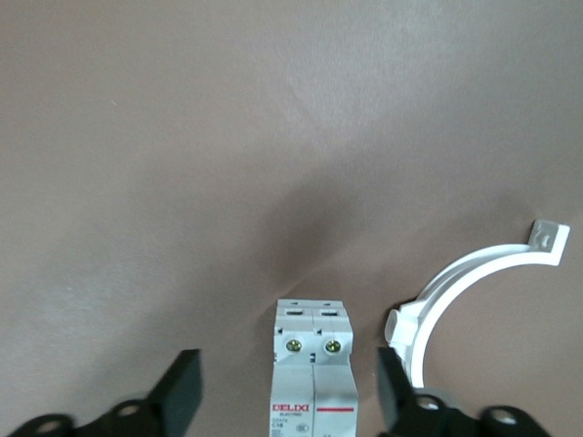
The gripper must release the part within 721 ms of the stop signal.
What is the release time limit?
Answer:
721 ms
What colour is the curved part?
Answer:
White
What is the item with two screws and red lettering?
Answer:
It is a circuit breaker.
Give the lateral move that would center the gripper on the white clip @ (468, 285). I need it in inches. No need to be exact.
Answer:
4 inches to the right
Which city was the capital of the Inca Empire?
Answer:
Cusco was the capital of the Inca Empire.
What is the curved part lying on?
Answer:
The curved part is lying on a plain, brownish-grey surface.
